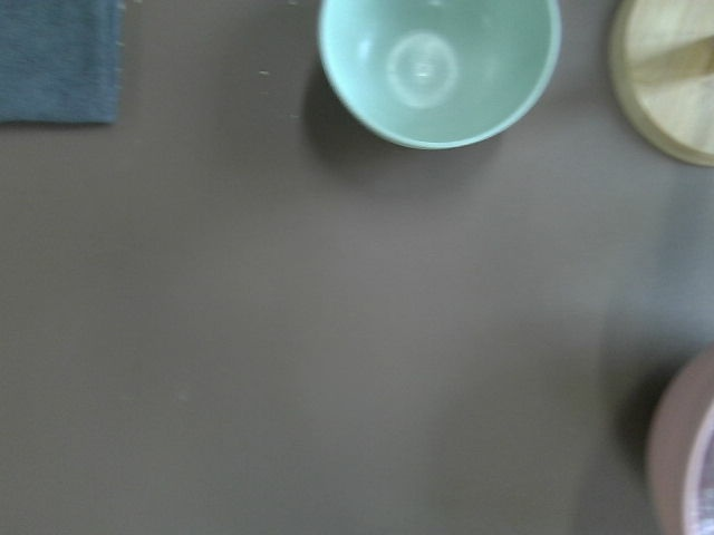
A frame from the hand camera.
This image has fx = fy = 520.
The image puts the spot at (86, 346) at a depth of 33.1 cm.
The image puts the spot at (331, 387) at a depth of 33.6 cm.
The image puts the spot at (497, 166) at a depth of 34.3 cm.
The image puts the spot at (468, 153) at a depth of 34.9 cm.
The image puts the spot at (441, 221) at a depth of 34.0 cm.
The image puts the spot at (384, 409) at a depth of 33.7 cm.
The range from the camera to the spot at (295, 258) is 33.7 cm.
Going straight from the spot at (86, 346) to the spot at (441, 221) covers 24.4 cm.
